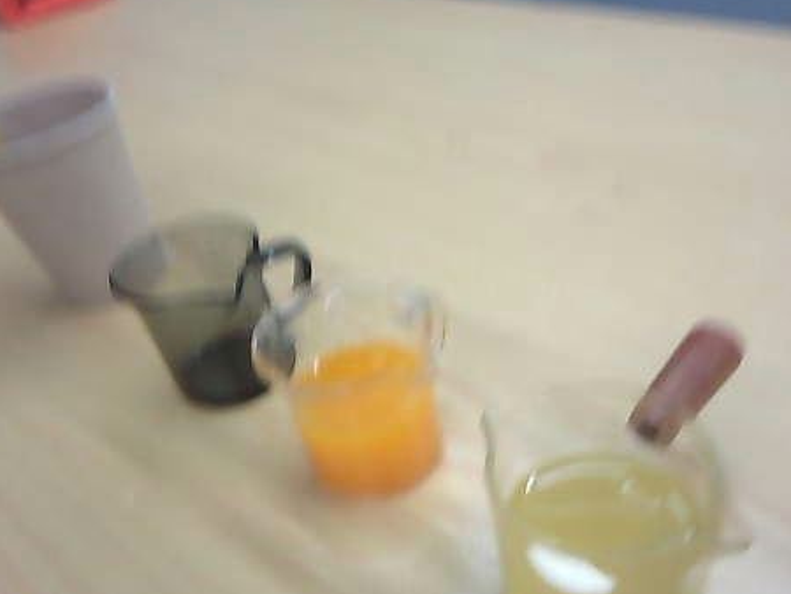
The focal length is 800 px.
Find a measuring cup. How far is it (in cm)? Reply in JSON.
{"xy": [616, 524], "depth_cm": 25.1}
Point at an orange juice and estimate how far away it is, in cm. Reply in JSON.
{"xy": [364, 410], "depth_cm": 25.5}
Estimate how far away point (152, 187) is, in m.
0.497
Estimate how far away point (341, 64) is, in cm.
59.2
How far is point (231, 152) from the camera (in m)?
0.515
